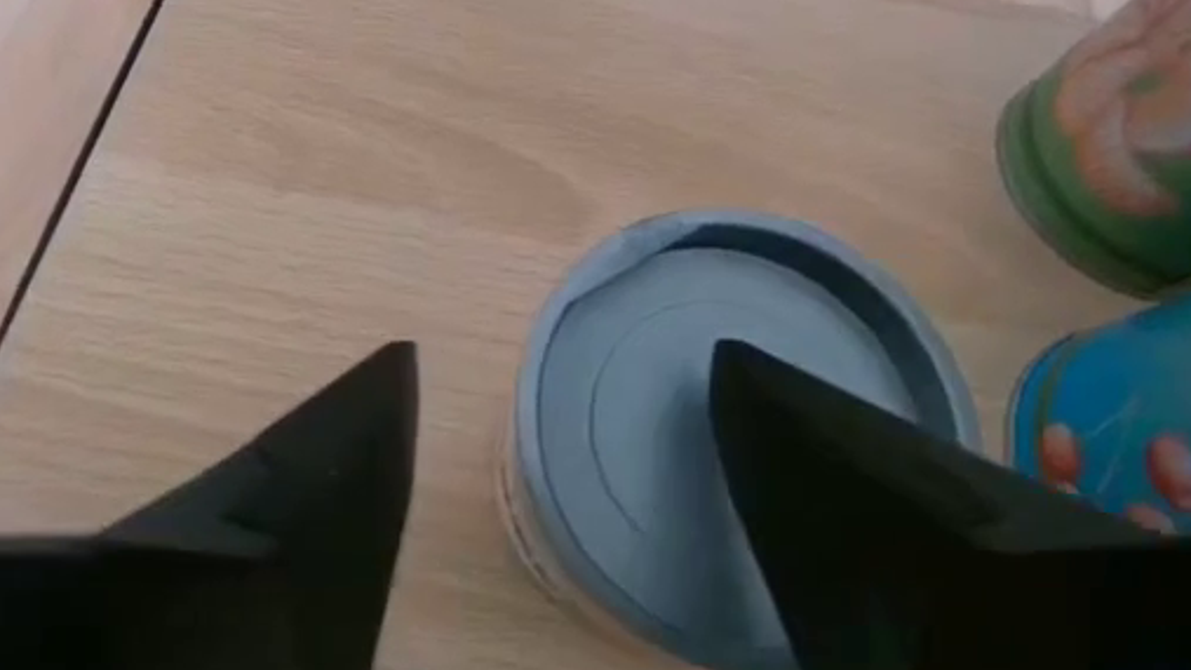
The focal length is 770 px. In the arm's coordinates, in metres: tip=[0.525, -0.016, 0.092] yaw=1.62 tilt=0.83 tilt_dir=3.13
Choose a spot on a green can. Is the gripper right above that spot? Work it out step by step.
Green can: at (1126, 130)
Where the gripper would land: (574, 389)
Error right in the image: about 0.123 m
Error up in the image: about 0.064 m
Image right, in the arm's axes = (cos(yaw), sin(yaw)) = (cos(1.62), sin(1.62)) = (-0.049, 0.999)
Image up, in the arm's axes = (-sin(yaw), cos(yaw)) = (-0.999, -0.049)
Move = error right * image right + error up * image up = 0.123 * (-0.049, 0.999) + 0.064 * (-0.999, -0.049) = (-0.070, 0.120) m
New position = tip + move = (0.525, -0.016) + (-0.070, 0.120) = (0.455, 0.104) m
Distance to move = sqrt((-0.070)^2 + 0.120^2) = 0.139 m
Lined up (within 0.02 m)? 0.139 >= 0.02, so no
